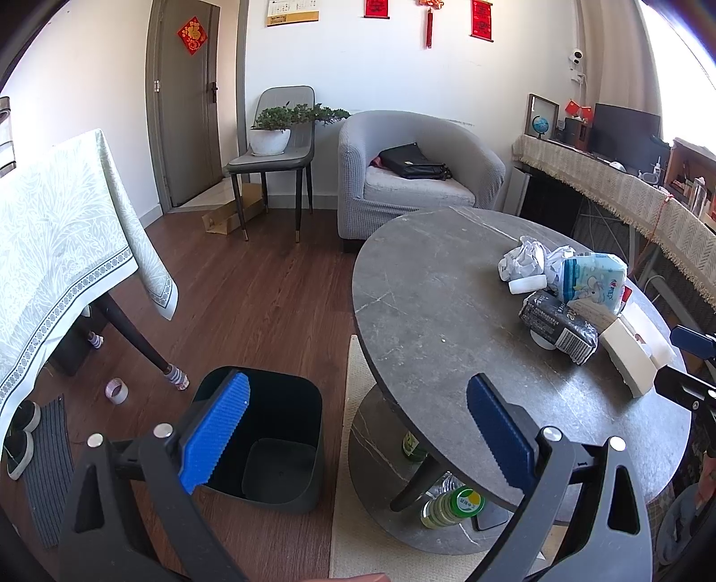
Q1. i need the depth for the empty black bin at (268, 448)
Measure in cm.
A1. 56.2 cm.

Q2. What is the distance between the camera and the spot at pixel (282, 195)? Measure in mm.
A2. 1652 mm.

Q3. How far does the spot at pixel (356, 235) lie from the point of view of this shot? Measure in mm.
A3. 1160 mm.

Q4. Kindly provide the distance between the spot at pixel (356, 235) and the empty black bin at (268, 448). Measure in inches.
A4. 35.0 in.

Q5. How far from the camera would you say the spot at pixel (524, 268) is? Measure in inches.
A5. 8.9 in.

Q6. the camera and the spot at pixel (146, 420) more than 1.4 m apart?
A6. No.

